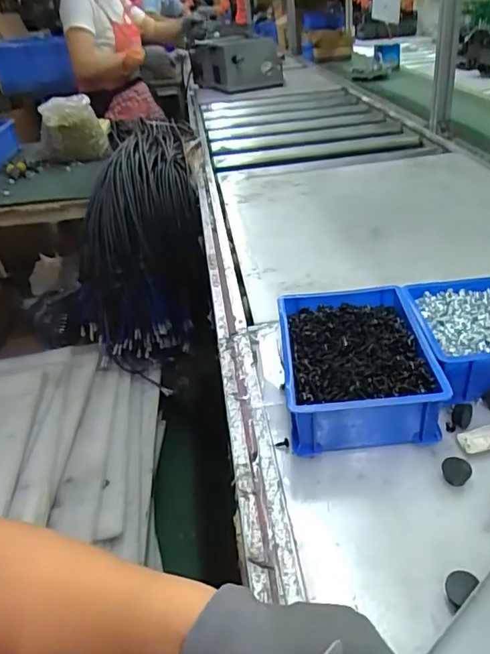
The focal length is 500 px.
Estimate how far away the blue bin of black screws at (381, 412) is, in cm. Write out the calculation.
Edges: (284, 390), (452, 390)
True size ≈ 17.8 cm
Size in the image = 452 - 284 = 168 px
Distance from the camera = focal length * true size / size in the image = 500 * 17.8 / 168 = 53.0 cm
